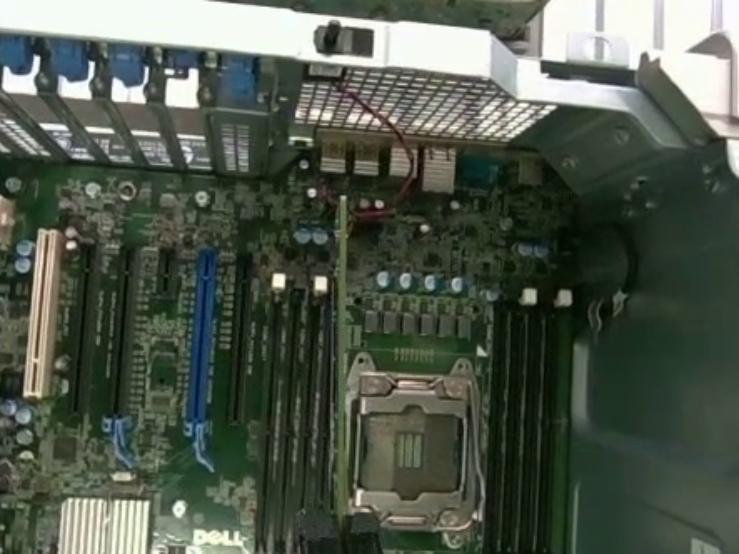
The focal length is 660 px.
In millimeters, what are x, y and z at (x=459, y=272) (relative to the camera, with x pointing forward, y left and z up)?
(376, -50, 2)

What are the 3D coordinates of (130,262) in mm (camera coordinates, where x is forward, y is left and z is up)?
(335, 125, 7)

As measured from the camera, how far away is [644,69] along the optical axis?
0.25 m

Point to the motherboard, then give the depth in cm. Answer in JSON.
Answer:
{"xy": [175, 382], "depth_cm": 34.1}

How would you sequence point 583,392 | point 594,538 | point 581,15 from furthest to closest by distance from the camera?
point 581,15 → point 583,392 → point 594,538

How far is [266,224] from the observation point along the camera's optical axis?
0.36m

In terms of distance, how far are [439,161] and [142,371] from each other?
191mm

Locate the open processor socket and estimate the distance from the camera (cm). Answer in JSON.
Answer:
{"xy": [414, 448], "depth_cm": 35.9}

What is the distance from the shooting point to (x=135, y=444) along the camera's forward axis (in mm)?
334

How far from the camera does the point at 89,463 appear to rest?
1.080 ft

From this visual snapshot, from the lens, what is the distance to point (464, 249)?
0.38 metres

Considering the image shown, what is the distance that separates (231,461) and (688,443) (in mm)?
216

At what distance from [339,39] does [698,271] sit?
177mm

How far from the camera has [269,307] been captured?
0.35 metres

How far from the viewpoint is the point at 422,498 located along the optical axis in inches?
14.02

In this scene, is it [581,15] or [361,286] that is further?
[581,15]

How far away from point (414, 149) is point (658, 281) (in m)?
0.13

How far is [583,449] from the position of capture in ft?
1.21

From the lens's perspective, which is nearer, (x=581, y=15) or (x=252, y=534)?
(x=252, y=534)
